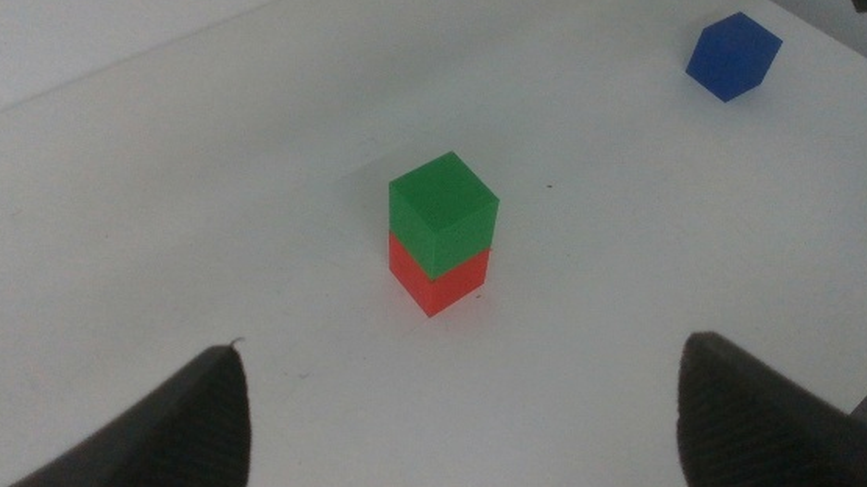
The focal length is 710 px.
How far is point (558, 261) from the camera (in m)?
0.540
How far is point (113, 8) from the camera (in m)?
0.635
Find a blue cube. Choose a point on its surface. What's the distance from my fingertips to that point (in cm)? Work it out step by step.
Where the fingertips would meet: pixel (462, 395), depth ≈ 11.9 cm
Blue cube: pixel (734, 55), depth ≈ 61.0 cm
Forward = object depth - fingertip depth = 61.0 - 11.9 = 49.1 cm
Right of the fingertips ≈ 25.0 cm
Down from the fingertips ≈ -16.5 cm
Straight-line distance = sqrt(forward^2 + right^2 + down^2) = sqrt(49.1^2 + 25.0^2 + (-16.5)^2) = 57.5 cm
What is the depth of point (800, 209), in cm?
58.0
